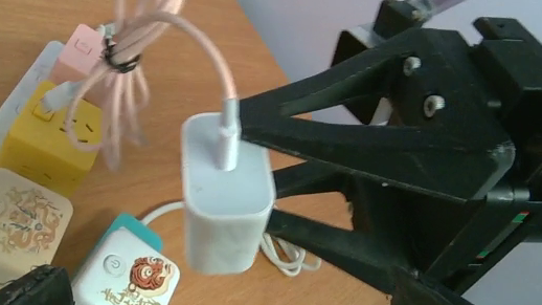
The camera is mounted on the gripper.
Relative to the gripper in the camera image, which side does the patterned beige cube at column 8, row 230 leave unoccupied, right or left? right
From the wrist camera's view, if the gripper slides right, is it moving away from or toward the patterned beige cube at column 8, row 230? away from
